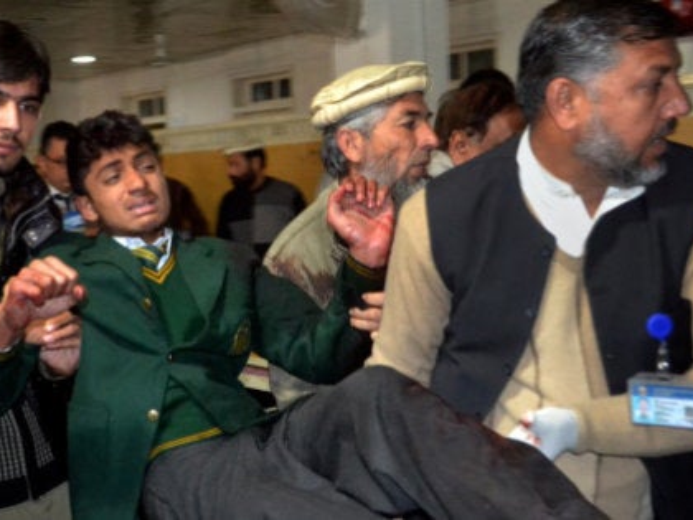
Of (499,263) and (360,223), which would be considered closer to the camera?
(499,263)

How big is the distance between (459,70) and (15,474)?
18.8 feet

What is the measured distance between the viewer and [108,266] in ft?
5.85

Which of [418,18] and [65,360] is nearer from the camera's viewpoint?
[65,360]

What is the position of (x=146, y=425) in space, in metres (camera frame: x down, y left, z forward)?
(0.31, 0.38, 1.68)

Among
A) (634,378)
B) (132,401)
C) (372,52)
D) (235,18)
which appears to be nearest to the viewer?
(634,378)

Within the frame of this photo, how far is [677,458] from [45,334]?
43.8 inches

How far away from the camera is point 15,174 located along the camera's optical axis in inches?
74.5

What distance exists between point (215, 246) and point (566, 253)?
79 centimetres

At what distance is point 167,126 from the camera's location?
34.6ft

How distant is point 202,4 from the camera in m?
6.94

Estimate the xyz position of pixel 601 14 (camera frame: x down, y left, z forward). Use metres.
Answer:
(-0.39, -0.40, 1.44)

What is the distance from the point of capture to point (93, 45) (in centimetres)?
881

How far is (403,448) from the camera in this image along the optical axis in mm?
1224

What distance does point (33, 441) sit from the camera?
185 cm

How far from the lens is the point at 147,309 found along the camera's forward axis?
176 centimetres

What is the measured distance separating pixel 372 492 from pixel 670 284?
1.83 ft

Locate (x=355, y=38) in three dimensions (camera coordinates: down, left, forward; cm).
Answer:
(-118, -5, 482)

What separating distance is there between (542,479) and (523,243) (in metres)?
0.44

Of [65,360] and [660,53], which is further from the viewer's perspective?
[65,360]

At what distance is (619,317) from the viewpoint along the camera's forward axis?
4.64 feet

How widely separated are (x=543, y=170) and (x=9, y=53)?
3.42 feet

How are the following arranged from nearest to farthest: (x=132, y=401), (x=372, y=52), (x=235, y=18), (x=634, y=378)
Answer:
(x=634, y=378) < (x=132, y=401) < (x=372, y=52) < (x=235, y=18)
